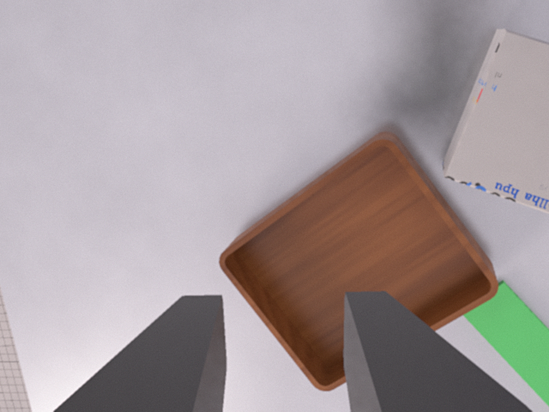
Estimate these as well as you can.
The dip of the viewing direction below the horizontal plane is 70°.
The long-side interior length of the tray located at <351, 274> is 89 millimeters.
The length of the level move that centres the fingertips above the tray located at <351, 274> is 49 millimeters.
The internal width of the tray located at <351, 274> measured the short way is 75 millimeters.
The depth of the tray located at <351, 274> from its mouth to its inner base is 18 millimeters.
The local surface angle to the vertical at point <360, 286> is 90°.
